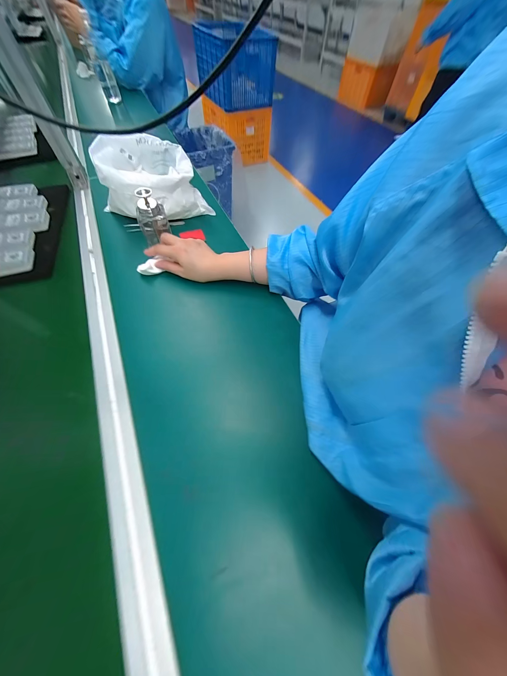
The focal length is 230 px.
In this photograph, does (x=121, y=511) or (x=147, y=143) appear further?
(x=147, y=143)

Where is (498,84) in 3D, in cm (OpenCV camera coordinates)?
(14.6, -15.2, 13.5)

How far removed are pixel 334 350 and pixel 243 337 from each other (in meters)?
0.249

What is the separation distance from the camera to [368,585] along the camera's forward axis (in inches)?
6.82

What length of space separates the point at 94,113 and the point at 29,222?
1.195 meters

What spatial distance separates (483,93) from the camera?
140mm

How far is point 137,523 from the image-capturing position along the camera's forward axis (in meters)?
0.252

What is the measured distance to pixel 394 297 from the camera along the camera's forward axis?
203mm

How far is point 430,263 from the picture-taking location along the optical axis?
180 mm

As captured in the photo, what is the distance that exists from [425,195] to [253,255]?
0.283 metres

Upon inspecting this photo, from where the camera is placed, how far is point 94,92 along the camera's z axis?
1101 mm

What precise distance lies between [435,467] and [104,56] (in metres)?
1.595

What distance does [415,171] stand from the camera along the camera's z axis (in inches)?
7.02

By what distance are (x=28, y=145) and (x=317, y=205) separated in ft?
6.971

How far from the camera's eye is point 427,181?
0.175 m

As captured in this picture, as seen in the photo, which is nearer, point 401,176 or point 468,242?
point 468,242

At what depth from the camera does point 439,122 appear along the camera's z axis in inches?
6.34

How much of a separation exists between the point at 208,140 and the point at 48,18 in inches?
42.55

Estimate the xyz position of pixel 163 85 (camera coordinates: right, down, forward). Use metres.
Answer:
(-0.437, -1.235, 1.106)

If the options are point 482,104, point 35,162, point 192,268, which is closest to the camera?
point 482,104

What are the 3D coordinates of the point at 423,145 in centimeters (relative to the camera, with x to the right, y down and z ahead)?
(12.9, -14.6, 17.1)

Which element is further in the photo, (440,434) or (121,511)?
(121,511)

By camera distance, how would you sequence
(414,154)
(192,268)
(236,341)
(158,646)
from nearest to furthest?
(414,154) → (158,646) → (192,268) → (236,341)
